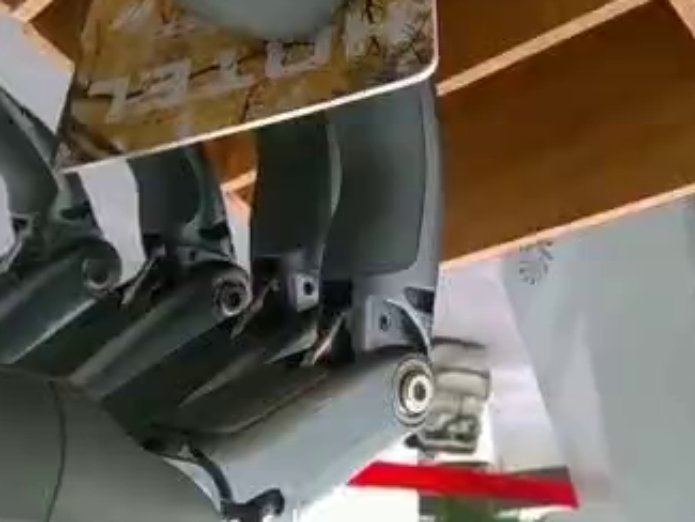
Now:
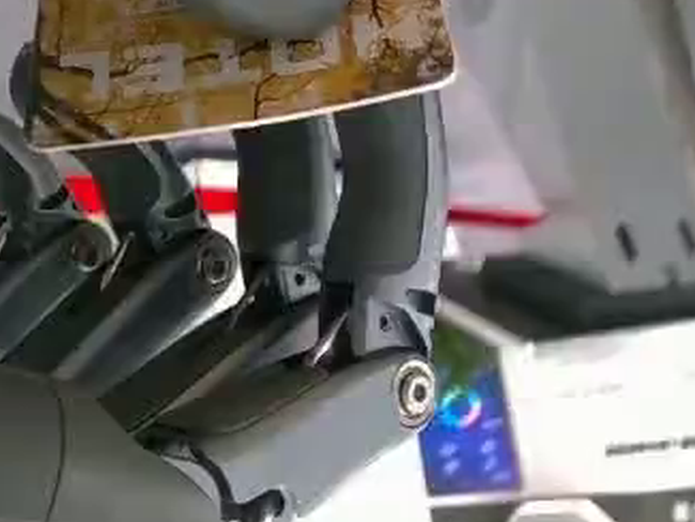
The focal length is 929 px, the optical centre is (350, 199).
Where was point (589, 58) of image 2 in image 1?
[642, 341]
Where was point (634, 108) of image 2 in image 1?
[684, 400]
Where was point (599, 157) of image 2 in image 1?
[643, 451]
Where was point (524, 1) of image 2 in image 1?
[582, 274]
